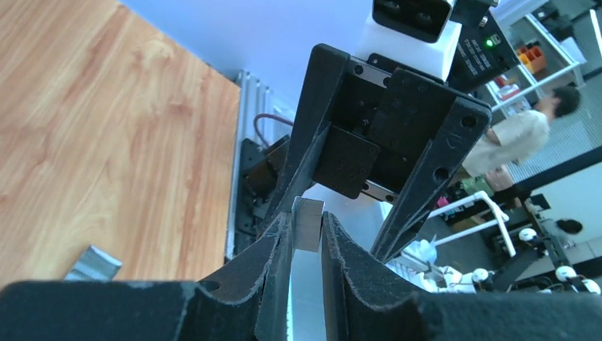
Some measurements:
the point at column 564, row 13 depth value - 386 centimeters
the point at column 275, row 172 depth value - 57 centimeters
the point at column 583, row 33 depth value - 371 centimeters
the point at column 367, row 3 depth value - 69 centimeters
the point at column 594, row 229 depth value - 334 centimeters
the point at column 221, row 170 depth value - 59 centimeters
